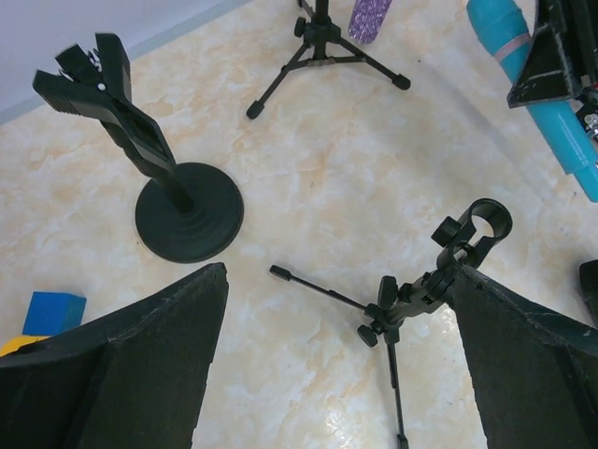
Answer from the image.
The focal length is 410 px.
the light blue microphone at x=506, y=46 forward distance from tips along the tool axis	30 centimeters.
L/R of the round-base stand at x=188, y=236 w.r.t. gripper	Left.
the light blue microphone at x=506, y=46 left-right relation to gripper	Right.
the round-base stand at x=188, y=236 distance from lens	40 centimeters.
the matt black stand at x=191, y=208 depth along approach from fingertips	19 centimeters.
